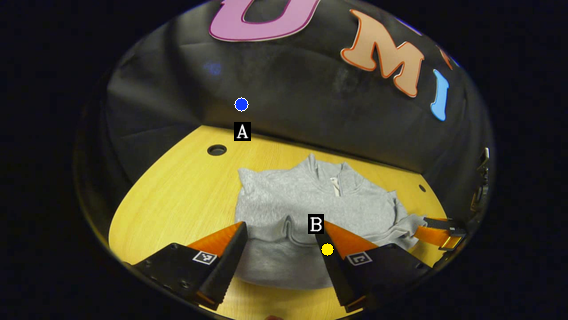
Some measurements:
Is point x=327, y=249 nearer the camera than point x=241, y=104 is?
Yep

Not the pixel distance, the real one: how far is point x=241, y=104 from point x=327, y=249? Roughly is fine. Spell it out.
Fifteen inches

